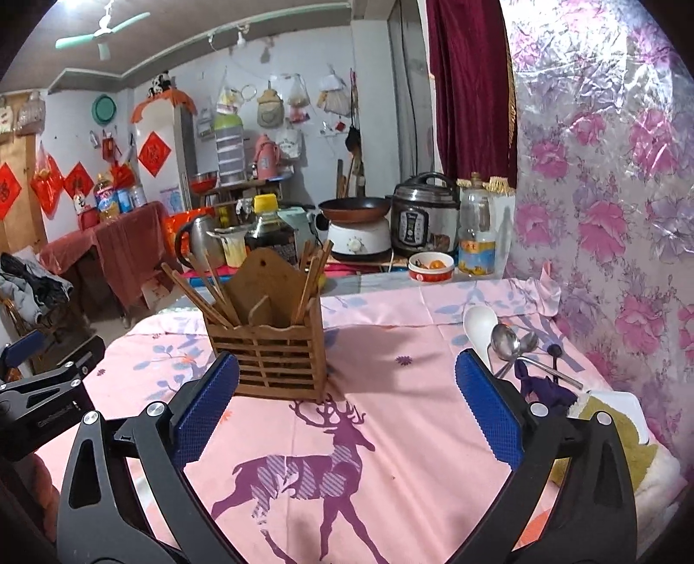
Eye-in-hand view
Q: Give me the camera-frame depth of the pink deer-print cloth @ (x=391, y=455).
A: ~0.232 metres.
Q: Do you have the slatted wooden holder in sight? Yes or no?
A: Yes.
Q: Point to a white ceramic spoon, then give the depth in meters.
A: (x=477, y=323), 0.430 metres
